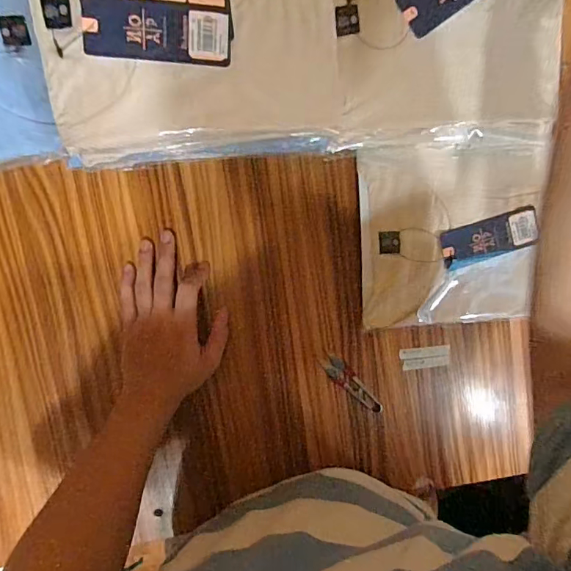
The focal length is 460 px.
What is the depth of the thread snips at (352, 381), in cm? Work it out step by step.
Endpoints: (327, 357), (376, 414)
Real span ≈ 9.4 cm
Span in pixels = √((376 − 327)² + (414 − 357)²) = 75 px
Depth = focal length × real span / span in pixels = 460 × 9.4 / 75 = 57.7 cm
